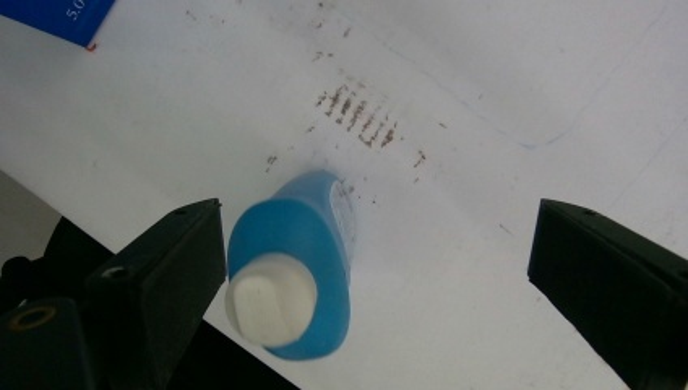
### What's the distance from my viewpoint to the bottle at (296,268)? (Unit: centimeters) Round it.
13

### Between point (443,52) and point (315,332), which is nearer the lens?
point (315,332)

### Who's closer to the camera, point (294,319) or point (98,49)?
point (294,319)

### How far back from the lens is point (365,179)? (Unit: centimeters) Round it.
31

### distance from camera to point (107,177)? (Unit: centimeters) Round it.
32

